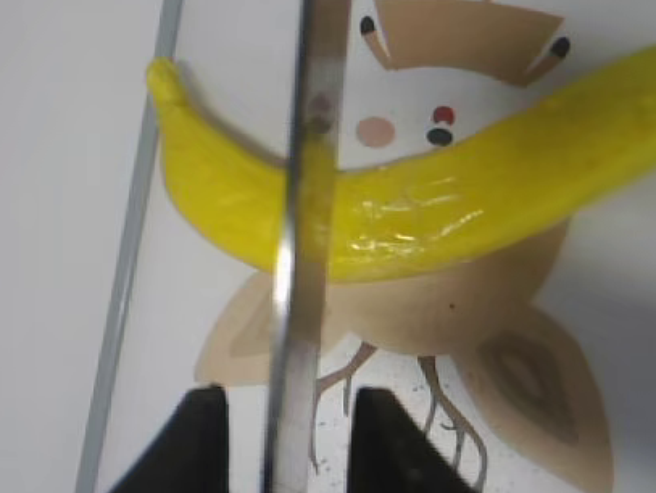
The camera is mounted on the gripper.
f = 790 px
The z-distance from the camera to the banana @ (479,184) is 22.9 cm.
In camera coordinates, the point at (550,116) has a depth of 22.6 cm.
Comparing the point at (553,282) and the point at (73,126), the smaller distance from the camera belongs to the point at (553,282).
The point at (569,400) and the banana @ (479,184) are 7.7 cm apart.
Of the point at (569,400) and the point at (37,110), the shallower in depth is the point at (569,400).
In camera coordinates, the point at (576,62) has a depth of 25.7 cm.
